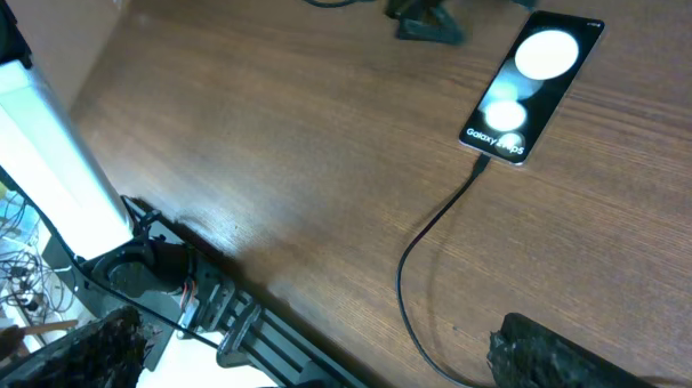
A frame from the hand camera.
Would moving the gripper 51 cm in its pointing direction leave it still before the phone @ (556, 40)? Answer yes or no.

no

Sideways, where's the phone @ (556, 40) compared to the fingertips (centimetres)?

24 cm right or so.

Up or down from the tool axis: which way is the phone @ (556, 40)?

Shift up.

